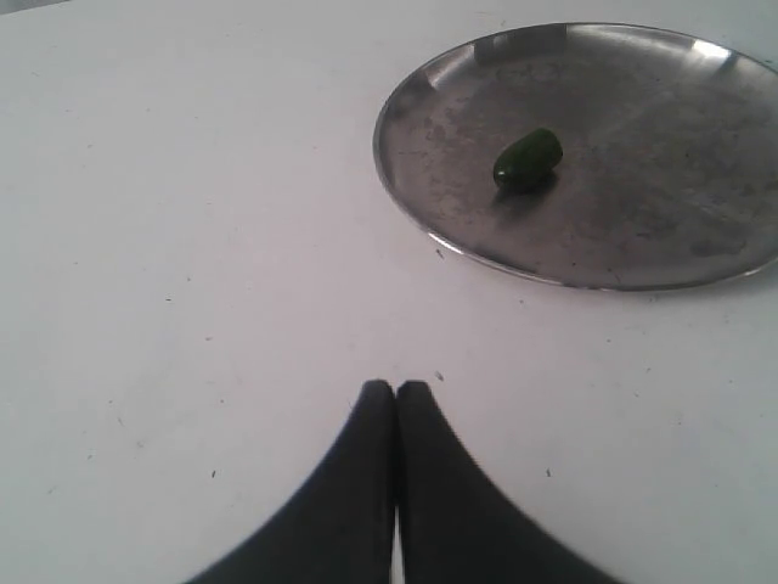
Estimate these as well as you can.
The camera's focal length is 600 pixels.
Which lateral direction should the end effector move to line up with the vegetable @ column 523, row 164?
right
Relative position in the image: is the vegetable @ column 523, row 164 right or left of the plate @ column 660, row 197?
left
